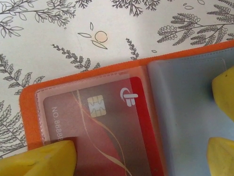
[request] Estimate the straight-line distance from the gripper tips to the open card holder at (30, 113). Tell me briefly.
[reply] About 6.2 cm.
